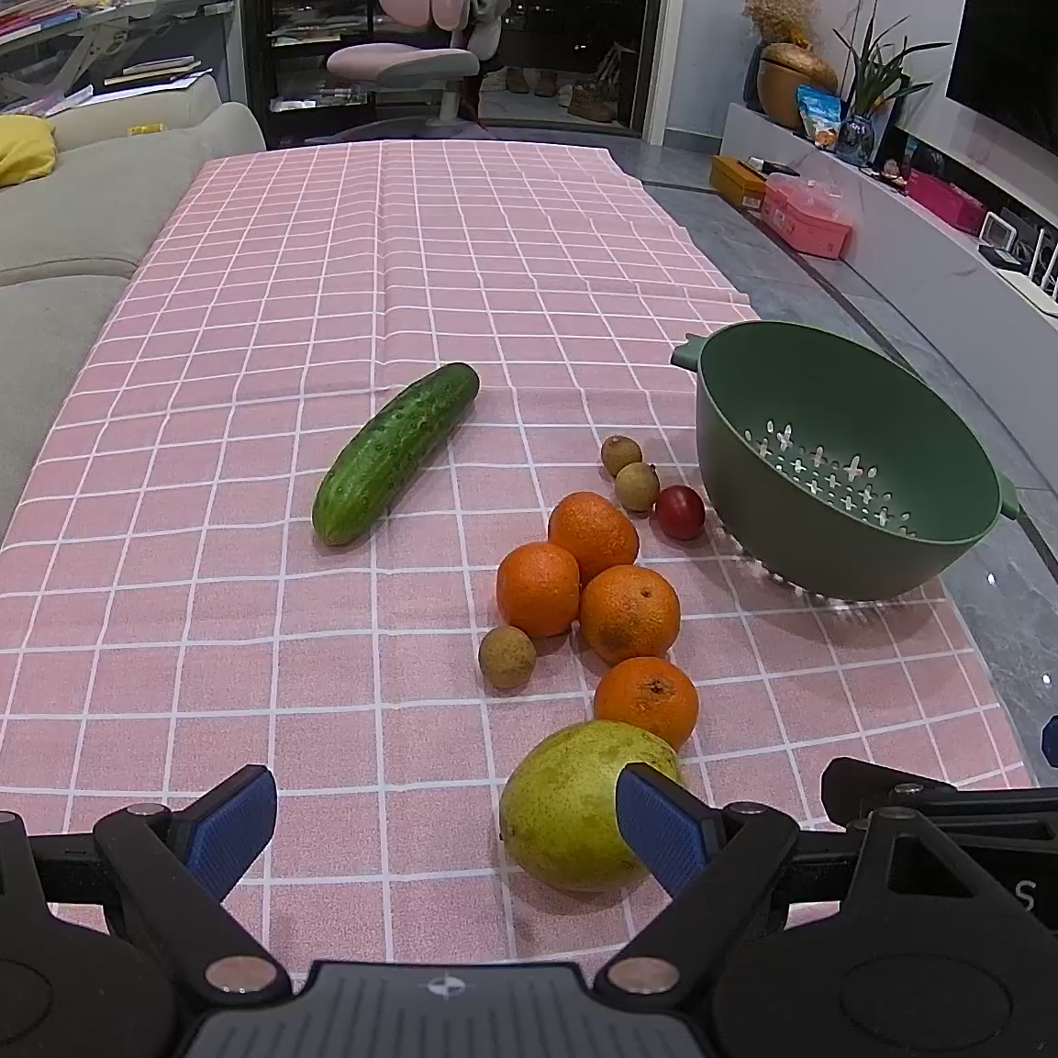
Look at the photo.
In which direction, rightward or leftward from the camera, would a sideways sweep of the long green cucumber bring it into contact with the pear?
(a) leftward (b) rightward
b
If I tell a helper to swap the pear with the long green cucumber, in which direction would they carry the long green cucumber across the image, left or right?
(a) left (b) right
b
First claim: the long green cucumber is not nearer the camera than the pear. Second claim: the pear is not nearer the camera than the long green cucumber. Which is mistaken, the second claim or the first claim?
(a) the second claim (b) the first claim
a
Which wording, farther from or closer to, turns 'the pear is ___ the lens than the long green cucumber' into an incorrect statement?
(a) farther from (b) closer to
a
